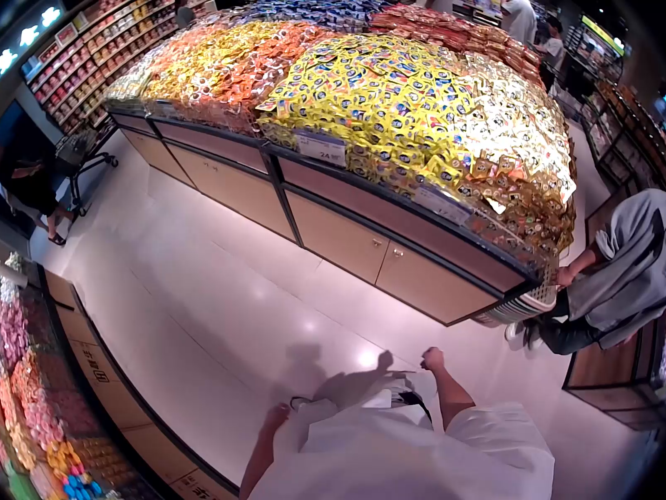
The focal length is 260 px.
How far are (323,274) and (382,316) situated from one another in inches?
16.62

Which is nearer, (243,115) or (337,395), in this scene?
(243,115)

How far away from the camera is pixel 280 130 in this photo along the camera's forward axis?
2.406 feet

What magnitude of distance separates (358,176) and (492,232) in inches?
16.18

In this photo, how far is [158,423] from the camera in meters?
1.013

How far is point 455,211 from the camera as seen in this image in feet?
1.953

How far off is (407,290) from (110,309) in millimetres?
2057

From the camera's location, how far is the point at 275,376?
1.235 metres

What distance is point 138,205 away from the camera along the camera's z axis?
1.719m

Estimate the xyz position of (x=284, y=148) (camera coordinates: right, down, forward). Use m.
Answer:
(-0.154, -0.332, 0.777)

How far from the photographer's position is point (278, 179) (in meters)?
0.947

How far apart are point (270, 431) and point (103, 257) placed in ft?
6.806

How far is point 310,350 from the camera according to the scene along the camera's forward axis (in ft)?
4.030

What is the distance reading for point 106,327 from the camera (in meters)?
1.293

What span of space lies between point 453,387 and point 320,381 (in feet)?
3.130

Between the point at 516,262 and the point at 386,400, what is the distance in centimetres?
52.0

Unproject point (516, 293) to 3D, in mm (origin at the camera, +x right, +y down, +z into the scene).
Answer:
(648, 145, 719)

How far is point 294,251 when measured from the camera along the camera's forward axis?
1.521 m

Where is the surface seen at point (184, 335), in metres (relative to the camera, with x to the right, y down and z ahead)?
(-0.919, 0.531, 1.330)
